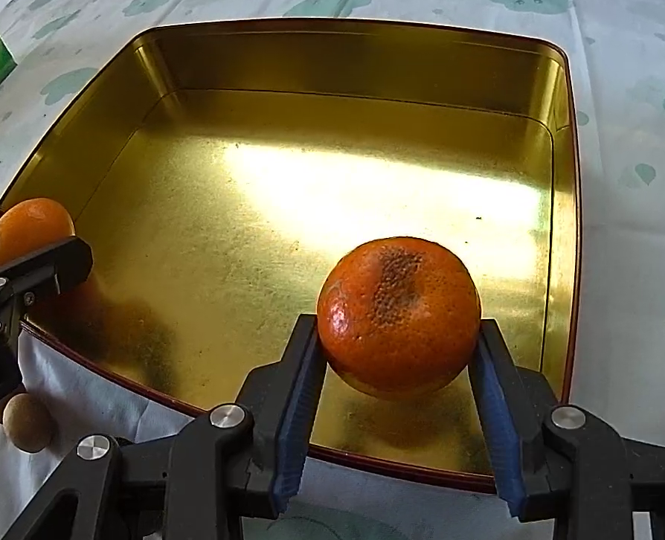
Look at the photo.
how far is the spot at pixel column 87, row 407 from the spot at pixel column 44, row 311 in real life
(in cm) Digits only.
6
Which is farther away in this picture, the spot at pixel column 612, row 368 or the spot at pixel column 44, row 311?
spot at pixel column 44, row 311
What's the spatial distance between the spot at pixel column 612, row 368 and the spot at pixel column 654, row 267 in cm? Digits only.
5
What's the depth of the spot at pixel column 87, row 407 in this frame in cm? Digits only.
17
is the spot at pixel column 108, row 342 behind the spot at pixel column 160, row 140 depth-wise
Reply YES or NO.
NO
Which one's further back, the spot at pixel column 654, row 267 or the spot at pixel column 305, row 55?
spot at pixel column 305, row 55
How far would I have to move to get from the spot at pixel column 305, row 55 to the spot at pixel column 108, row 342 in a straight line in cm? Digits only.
17
